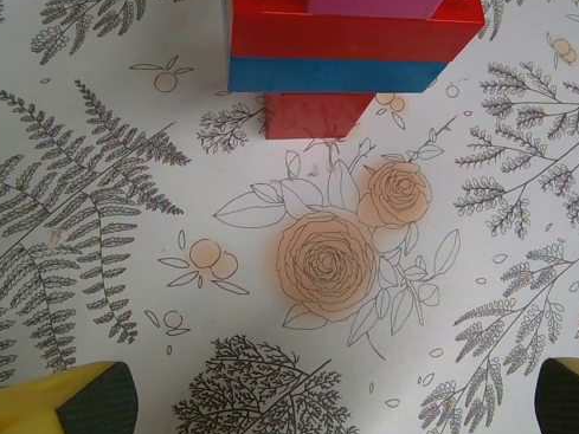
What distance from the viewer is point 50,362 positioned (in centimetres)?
15.1

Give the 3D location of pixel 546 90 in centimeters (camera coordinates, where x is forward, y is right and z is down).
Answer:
(20.6, 12.1, -6.0)

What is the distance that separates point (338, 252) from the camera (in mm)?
173

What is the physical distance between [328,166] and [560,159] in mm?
109

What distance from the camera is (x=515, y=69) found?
0.206m

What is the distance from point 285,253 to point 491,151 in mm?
101

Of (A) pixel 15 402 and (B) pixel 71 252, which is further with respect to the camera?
(B) pixel 71 252

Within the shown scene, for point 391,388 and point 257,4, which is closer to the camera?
point 257,4

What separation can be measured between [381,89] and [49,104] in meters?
0.117

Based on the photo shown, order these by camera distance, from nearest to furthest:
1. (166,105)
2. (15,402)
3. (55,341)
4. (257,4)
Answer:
(15,402)
(257,4)
(55,341)
(166,105)

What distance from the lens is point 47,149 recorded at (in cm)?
16.5

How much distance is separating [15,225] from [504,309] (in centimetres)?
18.1

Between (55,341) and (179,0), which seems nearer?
(55,341)

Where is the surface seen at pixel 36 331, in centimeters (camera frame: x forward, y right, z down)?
(15.2, -8.0, 3.6)

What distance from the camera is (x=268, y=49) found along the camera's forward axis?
0.380 ft

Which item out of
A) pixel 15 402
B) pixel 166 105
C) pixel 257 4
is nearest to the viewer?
pixel 15 402

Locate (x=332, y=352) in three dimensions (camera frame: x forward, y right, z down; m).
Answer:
(0.165, 0.015, 0.049)

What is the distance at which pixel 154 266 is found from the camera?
162 millimetres

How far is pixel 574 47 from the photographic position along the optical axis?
21.5 centimetres

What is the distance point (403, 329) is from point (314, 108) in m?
0.088

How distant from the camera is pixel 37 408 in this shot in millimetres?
74

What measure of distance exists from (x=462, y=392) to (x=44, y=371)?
0.472 ft

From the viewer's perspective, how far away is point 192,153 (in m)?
0.173
